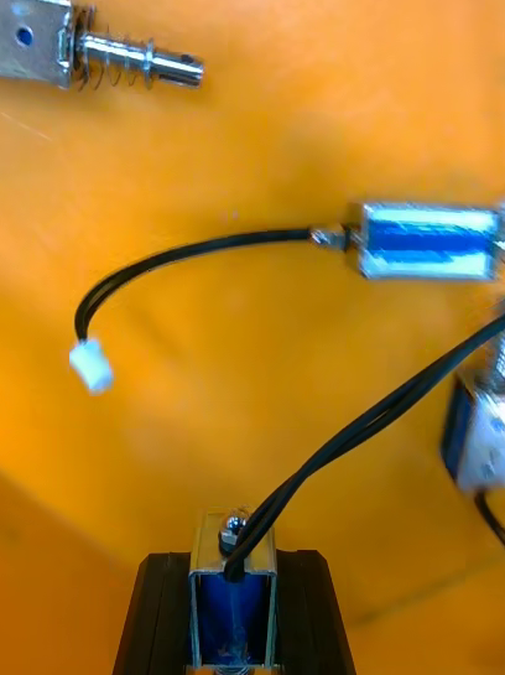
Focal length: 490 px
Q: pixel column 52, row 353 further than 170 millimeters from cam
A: No
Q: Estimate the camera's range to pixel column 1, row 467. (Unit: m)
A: 0.148 meters
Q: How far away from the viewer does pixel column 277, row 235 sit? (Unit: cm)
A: 11.4 centimeters
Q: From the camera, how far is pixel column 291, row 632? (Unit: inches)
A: 3.2 inches
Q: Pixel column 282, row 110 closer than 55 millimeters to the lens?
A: No
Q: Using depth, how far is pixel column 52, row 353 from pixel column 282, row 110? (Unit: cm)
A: 8.5 centimeters
